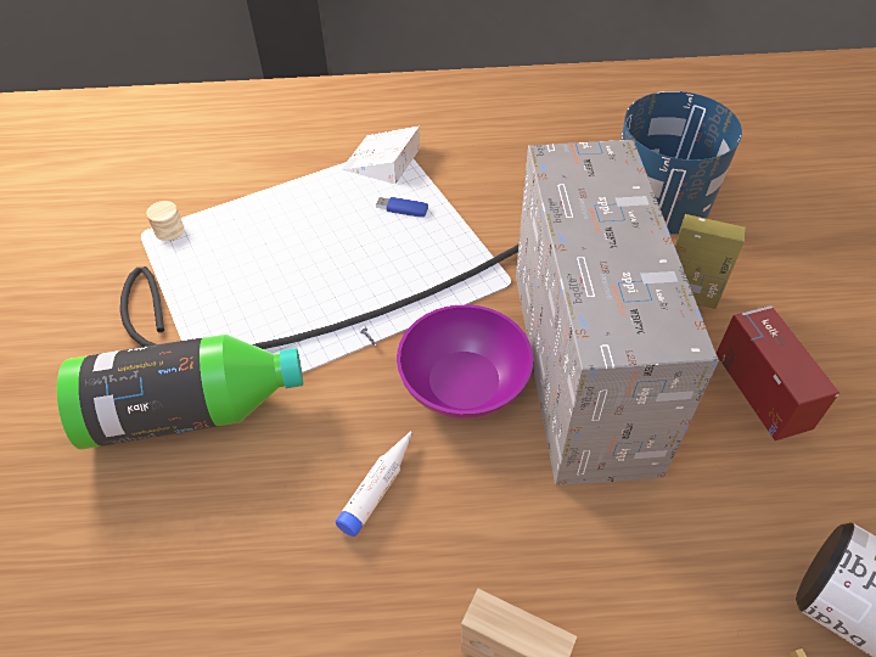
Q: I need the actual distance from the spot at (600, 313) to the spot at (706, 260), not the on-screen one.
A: 21 cm
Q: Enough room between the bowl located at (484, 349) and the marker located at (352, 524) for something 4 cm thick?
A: no
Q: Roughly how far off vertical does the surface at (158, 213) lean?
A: 89 deg
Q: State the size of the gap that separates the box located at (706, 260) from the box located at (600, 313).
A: 4 cm
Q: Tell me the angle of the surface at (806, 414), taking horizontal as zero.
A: 90 deg
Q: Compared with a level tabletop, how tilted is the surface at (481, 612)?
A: 0 deg
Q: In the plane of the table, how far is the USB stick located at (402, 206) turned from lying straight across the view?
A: 15 deg
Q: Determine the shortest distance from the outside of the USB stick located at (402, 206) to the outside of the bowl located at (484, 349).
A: 15 cm
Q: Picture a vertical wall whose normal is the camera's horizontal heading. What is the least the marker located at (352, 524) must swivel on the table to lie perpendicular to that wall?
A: 31 deg
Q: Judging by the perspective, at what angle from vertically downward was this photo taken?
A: 39 deg
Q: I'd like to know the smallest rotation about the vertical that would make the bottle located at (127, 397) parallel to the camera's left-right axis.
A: 11 deg
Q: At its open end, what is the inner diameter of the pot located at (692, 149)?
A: 10 cm
